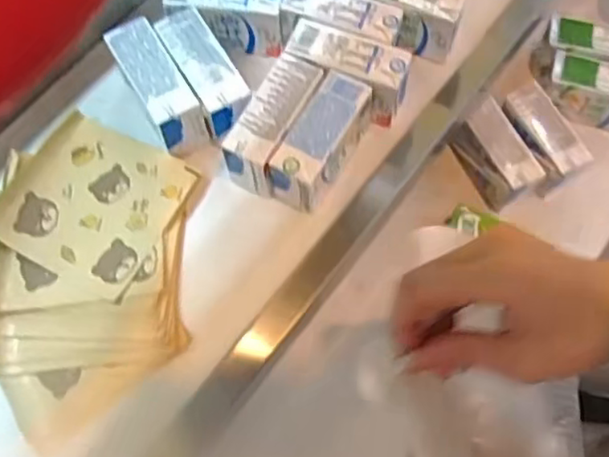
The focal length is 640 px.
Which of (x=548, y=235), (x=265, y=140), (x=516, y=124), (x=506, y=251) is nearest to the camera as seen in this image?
(x=506, y=251)

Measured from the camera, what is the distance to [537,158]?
66.4 centimetres

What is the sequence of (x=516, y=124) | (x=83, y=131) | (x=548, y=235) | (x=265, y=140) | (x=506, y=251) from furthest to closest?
(x=548, y=235) → (x=516, y=124) → (x=83, y=131) → (x=265, y=140) → (x=506, y=251)

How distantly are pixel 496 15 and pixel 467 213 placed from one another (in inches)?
8.16

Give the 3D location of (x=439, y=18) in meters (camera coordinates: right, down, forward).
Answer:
(0.123, -0.192, 0.587)

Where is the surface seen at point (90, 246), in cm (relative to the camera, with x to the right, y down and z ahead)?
(-18.3, 1.5, 56.1)

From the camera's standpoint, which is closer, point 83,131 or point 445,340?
point 445,340

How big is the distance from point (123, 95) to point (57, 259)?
0.175 meters

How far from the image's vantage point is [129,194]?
22.79 inches

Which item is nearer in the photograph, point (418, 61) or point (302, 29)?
point (302, 29)

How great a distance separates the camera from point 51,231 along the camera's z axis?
56.2 cm

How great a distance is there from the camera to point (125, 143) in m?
0.596

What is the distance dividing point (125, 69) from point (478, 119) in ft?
1.158

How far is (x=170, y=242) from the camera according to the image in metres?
0.556

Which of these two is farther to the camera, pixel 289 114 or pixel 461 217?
pixel 461 217

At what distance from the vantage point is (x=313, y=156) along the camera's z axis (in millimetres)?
531

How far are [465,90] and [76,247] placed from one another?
41.3 centimetres

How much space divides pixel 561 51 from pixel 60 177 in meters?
0.538

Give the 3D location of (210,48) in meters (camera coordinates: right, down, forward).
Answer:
(-0.084, -0.161, 0.582)

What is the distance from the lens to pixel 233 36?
629 mm

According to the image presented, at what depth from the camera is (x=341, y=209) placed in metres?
0.603

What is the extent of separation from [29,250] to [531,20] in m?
0.554

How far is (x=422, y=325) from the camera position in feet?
1.024
